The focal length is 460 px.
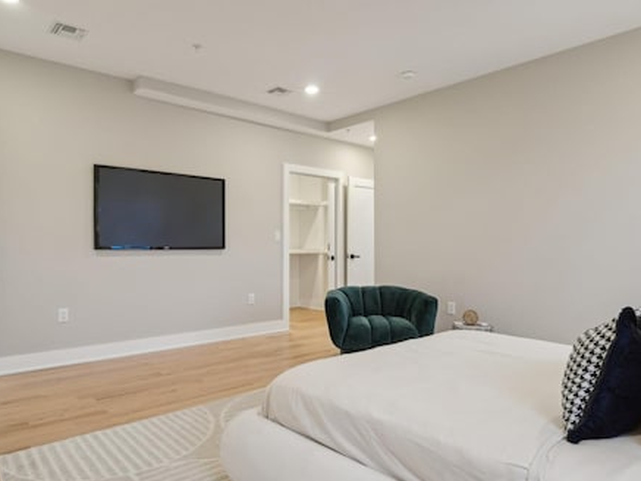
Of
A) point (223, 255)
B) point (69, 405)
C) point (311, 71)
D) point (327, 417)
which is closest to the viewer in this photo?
point (327, 417)

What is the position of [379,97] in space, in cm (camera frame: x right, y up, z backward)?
(62, 152, -497)

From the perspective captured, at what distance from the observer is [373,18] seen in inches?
128

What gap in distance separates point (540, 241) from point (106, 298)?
12.9ft

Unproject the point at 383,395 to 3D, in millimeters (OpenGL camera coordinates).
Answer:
(213, -529, -1557)

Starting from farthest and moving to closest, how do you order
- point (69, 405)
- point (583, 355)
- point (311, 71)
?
point (311, 71), point (69, 405), point (583, 355)

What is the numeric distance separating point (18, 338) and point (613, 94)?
513cm

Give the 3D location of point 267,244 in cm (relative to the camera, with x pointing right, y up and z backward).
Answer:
(-65, -5, -554)

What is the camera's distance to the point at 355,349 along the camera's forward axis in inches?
149

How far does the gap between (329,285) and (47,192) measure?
4147mm

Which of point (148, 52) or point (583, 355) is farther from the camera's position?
point (148, 52)

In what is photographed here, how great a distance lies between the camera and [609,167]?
142 inches

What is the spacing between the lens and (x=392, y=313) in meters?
4.15

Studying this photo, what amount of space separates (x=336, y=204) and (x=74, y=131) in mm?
3523

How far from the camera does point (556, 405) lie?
1437 mm

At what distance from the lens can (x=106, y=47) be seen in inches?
145

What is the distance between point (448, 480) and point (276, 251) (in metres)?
4.50

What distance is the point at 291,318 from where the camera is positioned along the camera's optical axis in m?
6.56

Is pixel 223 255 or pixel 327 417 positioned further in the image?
pixel 223 255

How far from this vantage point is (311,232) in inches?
300

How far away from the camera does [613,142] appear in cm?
358

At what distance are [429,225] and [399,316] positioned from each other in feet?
3.74

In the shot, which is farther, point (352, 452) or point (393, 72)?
point (393, 72)
